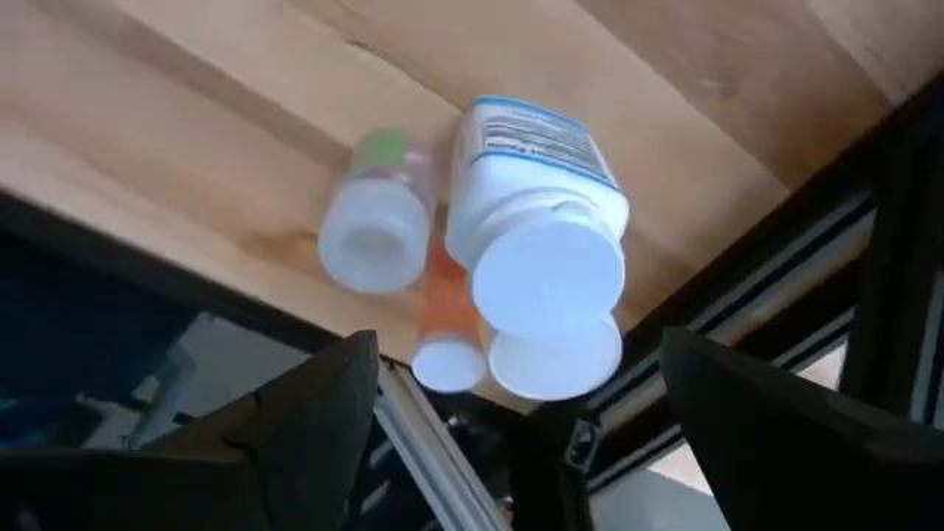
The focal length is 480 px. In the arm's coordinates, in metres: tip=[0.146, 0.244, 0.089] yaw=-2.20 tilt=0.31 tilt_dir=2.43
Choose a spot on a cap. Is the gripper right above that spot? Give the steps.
Cap: at (549, 266)
Where the gripper would land: (524, 284)
Error right in the picture ≈ 0.006 m
Error up in the picture ≈ 0.006 m
Picture right, in the arm's axes = (cos(yaw), sin(yaw)) = (cos(-2.20), sin(-2.20)) = (-0.589, -0.808)
Picture up, in the arm's axes = (-sin(yaw), cos(yaw)) = (0.808, -0.589)
Move = error right · picture right + error up · picture up = 0.006 · (-0.589, -0.808) + 0.006 · (0.808, -0.589) = (0.001, -0.008) m
New position = tip + move = (0.146, 0.244) + (0.001, -0.008) = (0.147, 0.236) m
Length of the move = √(0.001² + (-0.008)²) = 0.008 m
Lined up (within 0.02 m)? 0.008 < 0.02, so yes
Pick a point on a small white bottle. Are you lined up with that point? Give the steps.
Small white bottle: at (378, 219)
Where the gripper would land: (524, 284)
Error right in the picture ≈ -0.044 m
Error up in the picture ≈ 0.003 m
Picture right, in the arm's axes = (cos(yaw), sin(yaw)) = (cos(-2.20), sin(-2.20)) = (-0.589, -0.808)
Picture up, in the arm's axes = (-sin(yaw), cos(yaw)) = (0.808, -0.589)
Move = error right · picture right + error up · picture up = -0.044 · (-0.589, -0.808) + 0.003 · (0.808, -0.589) = (0.028, 0.034) m
New position = tip + move = (0.146, 0.244) + (0.028, 0.034) = (0.174, 0.278) m
Length of the move = √(0.028² + 0.034²) = 0.044 m
Lined up (within 0.02 m)? 0.044 ≥ 0.02, so no
